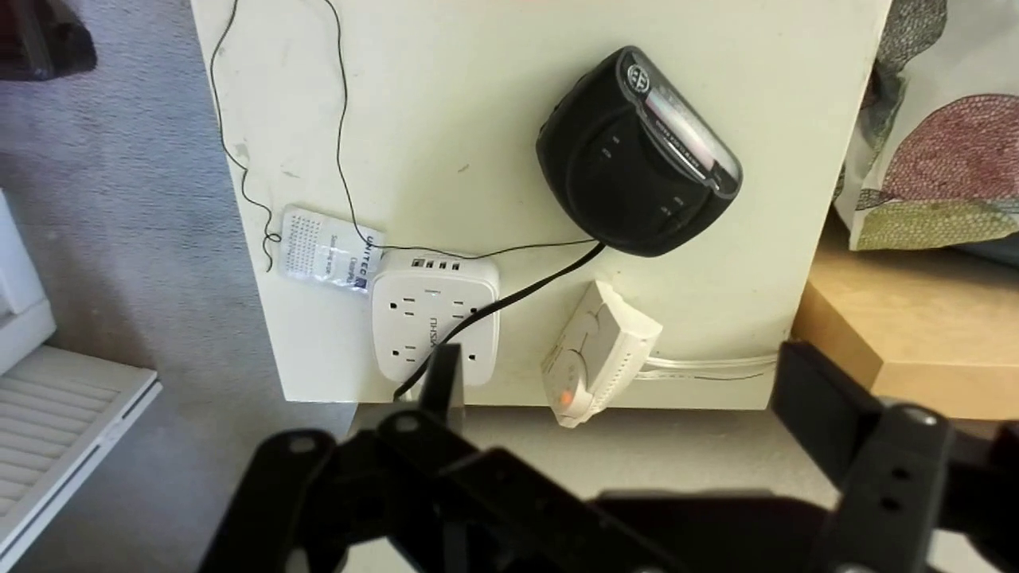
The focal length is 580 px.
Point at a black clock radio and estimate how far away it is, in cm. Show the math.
Location: (630, 182)
Opposite edges: (569, 92), (696, 235)
Size in the image = √((696 - 569)² + (235 - 92)²) = 191 px
Real size ≈ 13.4 cm
Depth = focal length · real size / size in the image = 580 · 13.4 / 191 = 40.7 cm
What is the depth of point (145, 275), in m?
1.29
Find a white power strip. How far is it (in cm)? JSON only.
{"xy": [434, 319], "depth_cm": 45.6}
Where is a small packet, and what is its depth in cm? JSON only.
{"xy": [329, 248], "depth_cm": 46.8}
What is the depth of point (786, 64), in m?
0.39
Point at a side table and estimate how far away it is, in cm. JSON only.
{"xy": [446, 103], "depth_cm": 41.3}
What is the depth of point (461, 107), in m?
0.41
